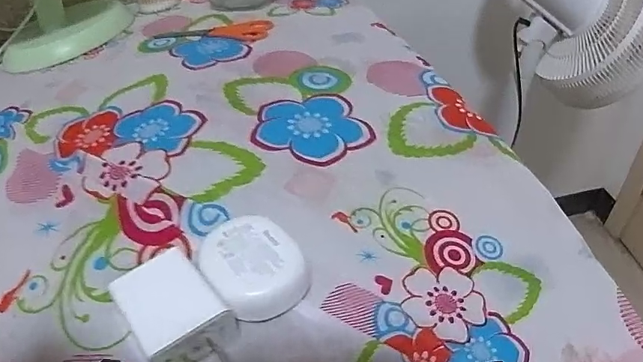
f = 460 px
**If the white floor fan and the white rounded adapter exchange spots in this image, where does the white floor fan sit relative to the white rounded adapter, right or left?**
left

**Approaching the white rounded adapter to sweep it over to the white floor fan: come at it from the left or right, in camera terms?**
left

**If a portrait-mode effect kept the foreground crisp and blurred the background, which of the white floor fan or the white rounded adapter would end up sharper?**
the white rounded adapter

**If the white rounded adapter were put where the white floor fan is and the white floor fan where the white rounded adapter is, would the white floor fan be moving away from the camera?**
no

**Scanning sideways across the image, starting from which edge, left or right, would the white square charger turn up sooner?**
left

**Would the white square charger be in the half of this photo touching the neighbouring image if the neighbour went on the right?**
no

